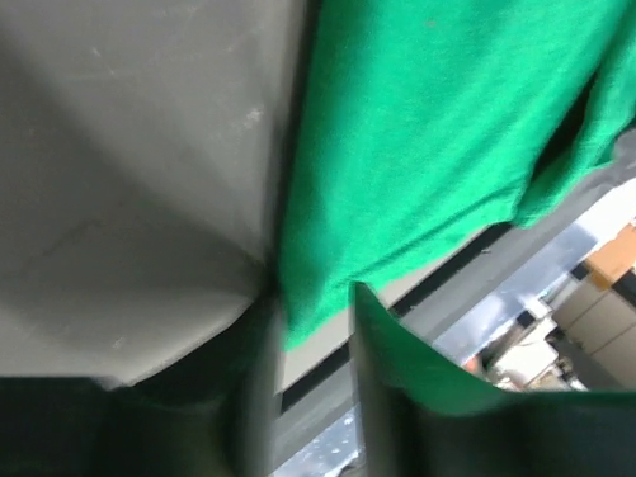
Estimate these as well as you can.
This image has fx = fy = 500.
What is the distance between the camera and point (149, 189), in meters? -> 0.086 m, roughly.
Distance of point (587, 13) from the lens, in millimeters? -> I'd estimate 133 mm.
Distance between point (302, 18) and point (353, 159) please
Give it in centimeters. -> Roughly 3.6 cm in a straight line.
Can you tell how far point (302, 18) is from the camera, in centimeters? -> It's roughly 7.9 cm from the lens.
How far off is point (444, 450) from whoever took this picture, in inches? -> I'd estimate 2.0 in.
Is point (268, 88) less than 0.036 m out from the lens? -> No
